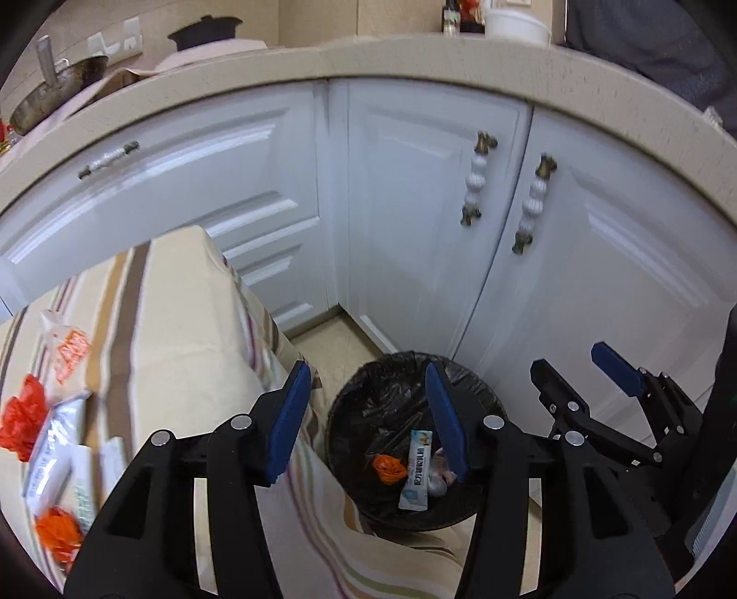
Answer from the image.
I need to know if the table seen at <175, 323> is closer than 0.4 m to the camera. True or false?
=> true
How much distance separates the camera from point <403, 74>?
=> 28.9 cm
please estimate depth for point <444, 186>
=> 35.9 cm
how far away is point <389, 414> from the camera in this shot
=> 44.6 cm
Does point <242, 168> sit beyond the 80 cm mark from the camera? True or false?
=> false
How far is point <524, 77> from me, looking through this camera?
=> 17.5 cm
